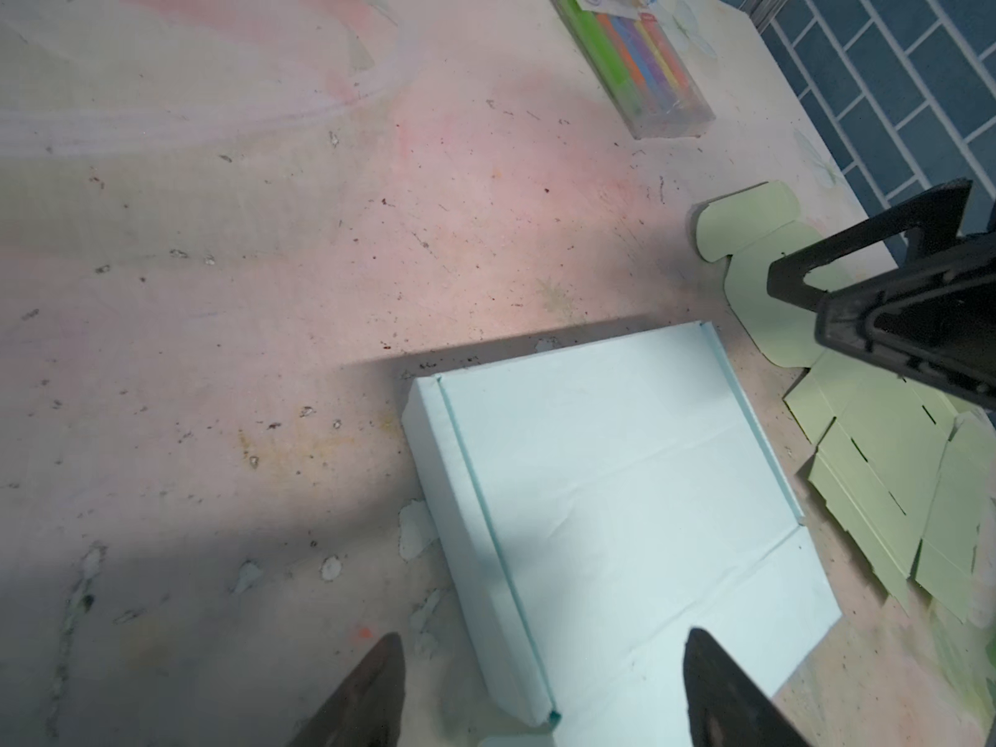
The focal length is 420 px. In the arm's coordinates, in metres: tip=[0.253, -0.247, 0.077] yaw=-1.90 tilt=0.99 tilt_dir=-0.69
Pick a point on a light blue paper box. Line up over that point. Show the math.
Light blue paper box: pixel (617, 512)
Spot straight below the gripper: (445, 640)
Gap right in the picture ≈ 0.046 m
Gap up in the picture ≈ 0.038 m
Picture right, in the arm's axes = (cos(yaw), sin(yaw)) = (cos(-1.90), sin(-1.90)) = (-0.323, -0.946)
Picture up, in the arm's axes = (-sin(yaw), cos(yaw)) = (0.946, -0.323)
Move = gap right · picture right + gap up · picture up = 0.046 · (-0.323, -0.946) + 0.038 · (0.946, -0.323) = (0.021, -0.056) m
Goal = tip + move = (0.253, -0.247) + (0.021, -0.056) = (0.274, -0.303) m
Distance to move = √(0.021² + (-0.056)²) = 0.060 m
Lined up to begin with (within 0.02 m)? 0.060 ≥ 0.02, so no
